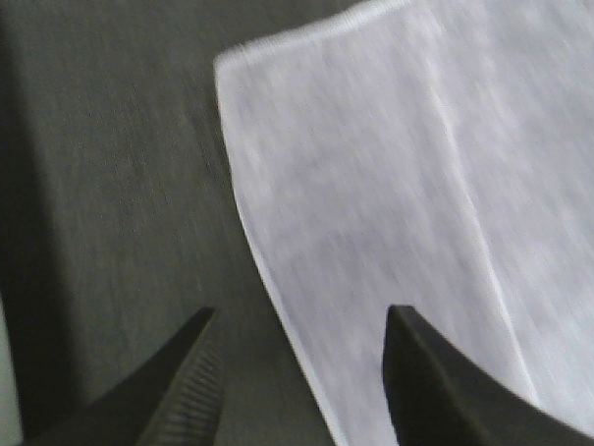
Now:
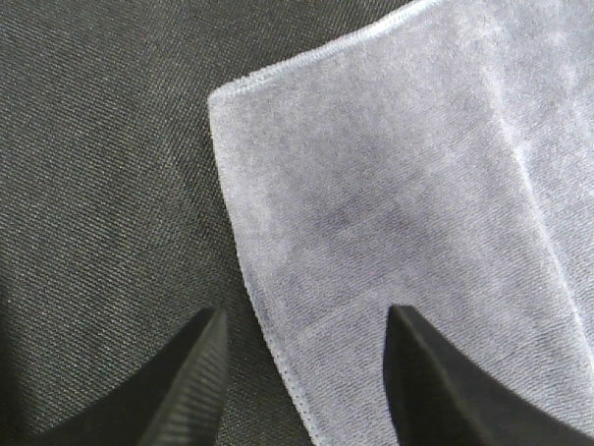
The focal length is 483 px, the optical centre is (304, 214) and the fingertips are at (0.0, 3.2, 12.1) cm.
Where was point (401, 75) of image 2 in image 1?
[364, 60]
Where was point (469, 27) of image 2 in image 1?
[417, 24]
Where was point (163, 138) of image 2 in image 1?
[178, 95]
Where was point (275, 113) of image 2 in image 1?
[268, 82]
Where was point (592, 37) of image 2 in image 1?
[509, 40]
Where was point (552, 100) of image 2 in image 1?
[476, 85]
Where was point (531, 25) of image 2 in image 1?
[463, 25]
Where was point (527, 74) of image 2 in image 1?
[458, 63]
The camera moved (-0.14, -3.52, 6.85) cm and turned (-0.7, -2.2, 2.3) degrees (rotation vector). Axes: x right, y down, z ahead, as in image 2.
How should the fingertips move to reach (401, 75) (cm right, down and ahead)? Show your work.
In image 1: (364, 60)
Lens distortion: small
Corrected for the turn = (364, 60) rotated by (0.7, 2.2, -2.3) degrees = (377, 50)
Shift in y = 50 - 75 = -25 px
Pixels from centre = 50 - 214 = -164 px
Depth = (focal length · move down - pixels from centre · move ahead) / shift = (483 · (-3.52) - (-164) · 6.85) / (-25) = (-1700.16 - (-1123.4)) / (-25) = -576.76 / (-25) = 23.1 cm
Right of the camera = (x - centre x) · depth / focal length = (401 - 304) · 23.1 / 483 = 4.6 cm
Down from the camera = (y - centre y) · depth / focal length = (75 - 214) · 23.1 / 483 = -6.6 cm
From the fingertips = (right, down, depth) - fingertips = (4.6, -6.6, 23.1) - (0.0, 3.2, 12.1) = (4.6, -9.8, 11.0) cm
Between the fingers? no
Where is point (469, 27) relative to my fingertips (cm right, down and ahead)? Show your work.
In image 1: (417, 24)
Lens distortion: small
Corrected for the turn = (417, 24) rotated by (0.7, 2.2, -2.3) degrees = (429, 10)
Shift in x = 429 - 469 = -40 px
Pixels from centre = 429 - 304 = 125 px
Depth = (focal length · move right - pixels from centre · move ahead) / shift = (483 · (-0.14) - 125 · 6.85) / (-40) = (-67.62 - 856.25) / (-40) = -923.87 / (-40) = 23.1 cm
Right of the camera ≈ 7.8 cm
Down from the camera ≈ -8.8 cm
From the fingertips = (right, down, depth) - fingertips = (7.8, -8.8, 23.1) - (0.0, 3.2, 12.1) = (7.8, -12.0, 11.0) cm
Between the fingers? no
